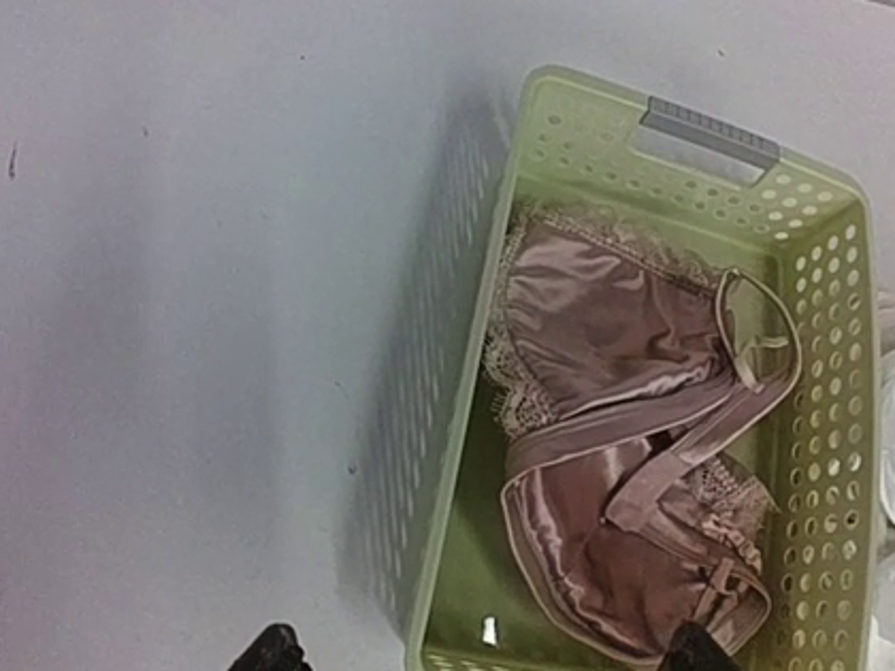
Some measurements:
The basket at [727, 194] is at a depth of 15.7 inches.
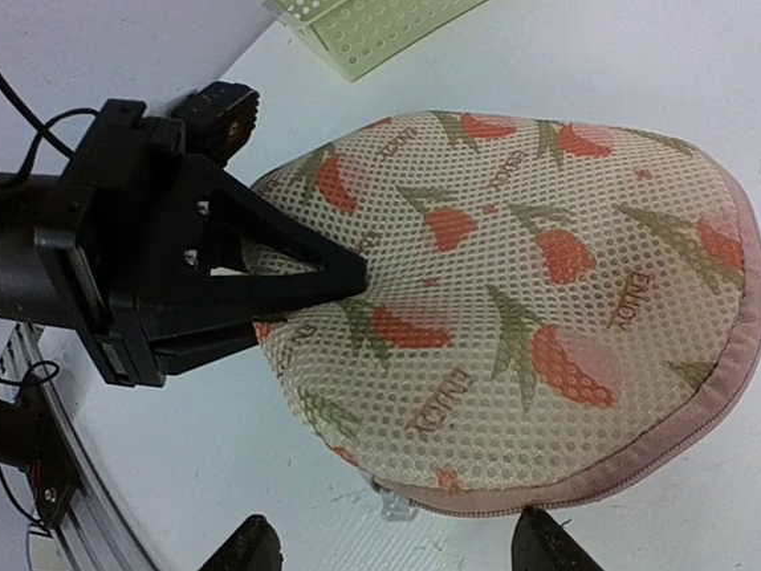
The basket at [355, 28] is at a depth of 14.1 inches.
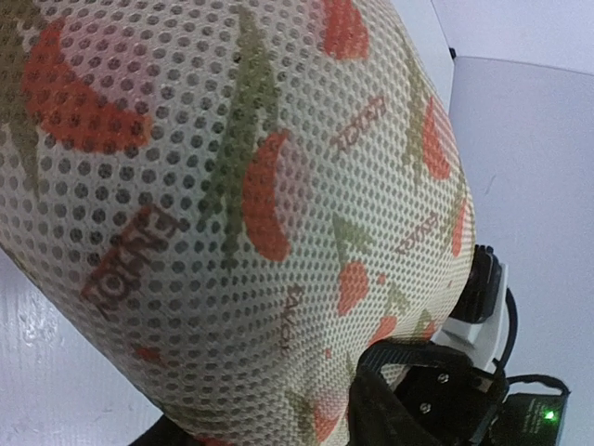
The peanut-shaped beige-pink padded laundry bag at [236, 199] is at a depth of 2.4 inches.
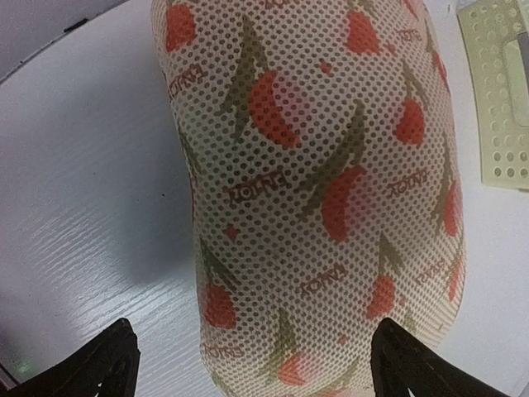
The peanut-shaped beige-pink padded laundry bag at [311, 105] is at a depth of 4.0 inches.
